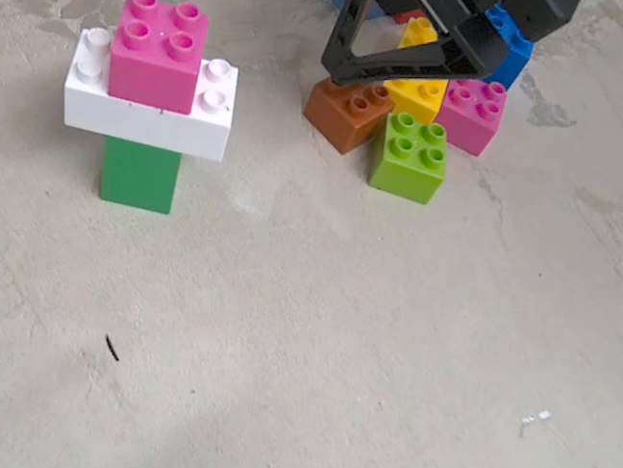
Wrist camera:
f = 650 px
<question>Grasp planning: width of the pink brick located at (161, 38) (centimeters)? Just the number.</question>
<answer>3.1</answer>
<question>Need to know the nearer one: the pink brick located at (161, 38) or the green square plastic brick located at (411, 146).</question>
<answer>pink brick</answer>
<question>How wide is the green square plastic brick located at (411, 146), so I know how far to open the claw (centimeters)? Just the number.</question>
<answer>3.4</answer>
